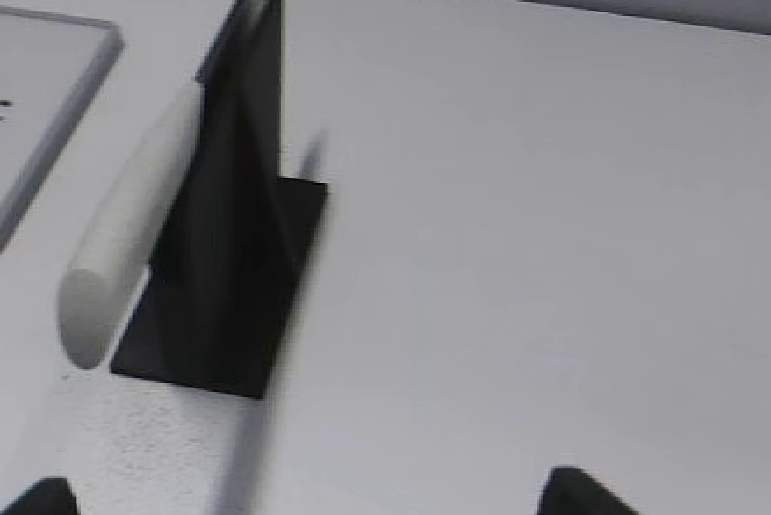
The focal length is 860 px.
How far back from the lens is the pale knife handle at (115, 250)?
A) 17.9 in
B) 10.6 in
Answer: B
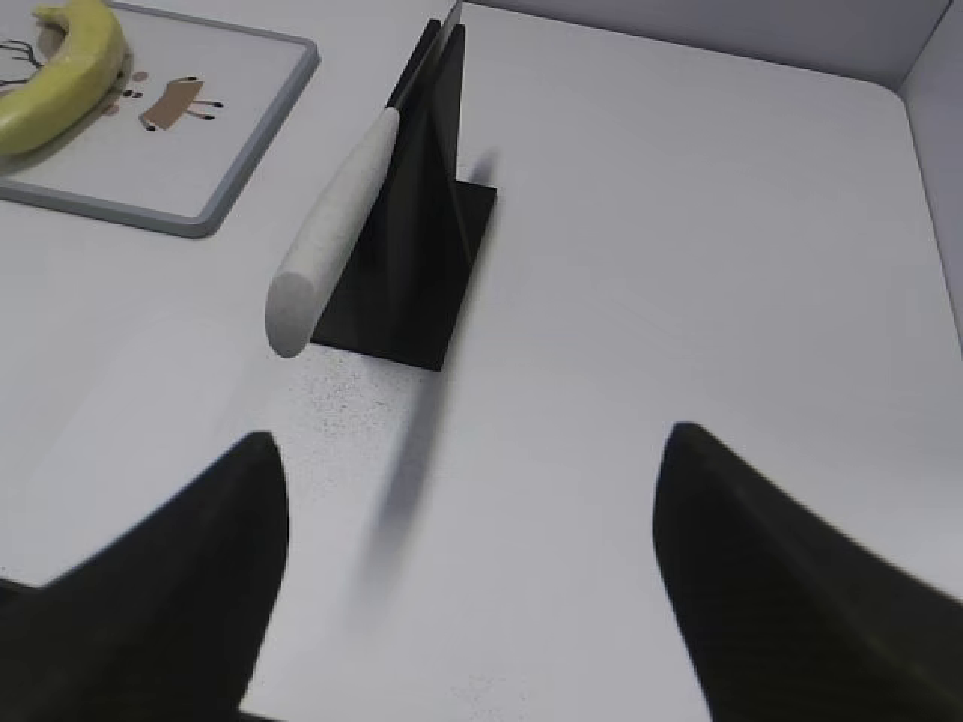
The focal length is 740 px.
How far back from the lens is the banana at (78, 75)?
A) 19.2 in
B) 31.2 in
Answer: A
